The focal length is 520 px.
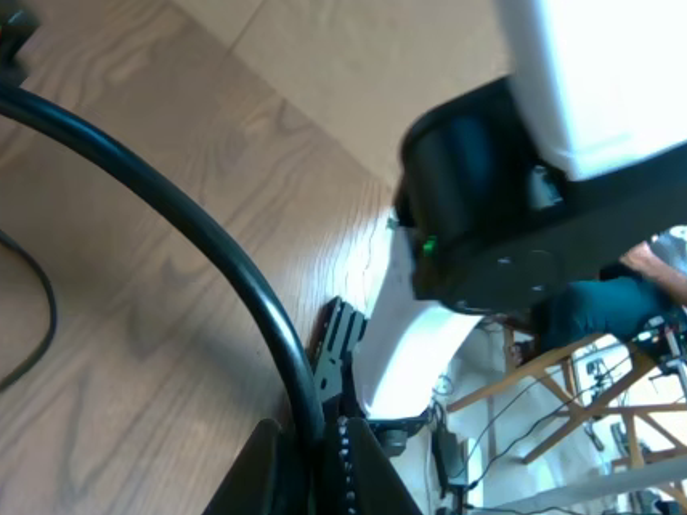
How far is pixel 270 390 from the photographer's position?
0.568m

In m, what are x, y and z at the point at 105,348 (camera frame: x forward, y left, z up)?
(0.464, 0.219, -0.084)

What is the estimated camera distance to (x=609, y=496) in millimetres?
2169

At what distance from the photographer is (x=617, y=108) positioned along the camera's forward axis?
18.4 cm

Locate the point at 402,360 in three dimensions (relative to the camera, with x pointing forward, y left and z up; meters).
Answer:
(0.364, -0.040, -0.071)

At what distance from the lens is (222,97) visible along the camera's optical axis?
0.797m

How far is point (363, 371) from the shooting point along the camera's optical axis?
0.417 m

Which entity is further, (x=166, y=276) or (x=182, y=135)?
(x=182, y=135)

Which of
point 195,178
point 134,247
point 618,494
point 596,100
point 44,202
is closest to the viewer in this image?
point 596,100

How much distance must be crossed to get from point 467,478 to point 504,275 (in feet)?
6.372

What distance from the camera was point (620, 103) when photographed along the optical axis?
182 millimetres

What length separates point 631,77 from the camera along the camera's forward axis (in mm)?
175

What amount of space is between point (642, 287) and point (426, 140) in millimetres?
1773

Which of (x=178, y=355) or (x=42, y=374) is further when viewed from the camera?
(x=178, y=355)

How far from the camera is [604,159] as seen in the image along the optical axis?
20.1cm

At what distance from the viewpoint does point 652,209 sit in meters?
0.209

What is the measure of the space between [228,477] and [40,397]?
41.8 centimetres

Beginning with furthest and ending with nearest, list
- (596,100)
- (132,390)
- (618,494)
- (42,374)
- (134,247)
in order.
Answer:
(618,494), (134,247), (132,390), (42,374), (596,100)

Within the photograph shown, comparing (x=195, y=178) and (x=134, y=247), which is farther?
(x=195, y=178)

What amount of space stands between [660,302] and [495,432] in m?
0.874

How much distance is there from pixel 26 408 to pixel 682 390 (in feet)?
5.615

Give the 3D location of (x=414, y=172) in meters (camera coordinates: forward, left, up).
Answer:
(0.260, -0.035, 0.042)

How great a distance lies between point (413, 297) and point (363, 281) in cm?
49.3
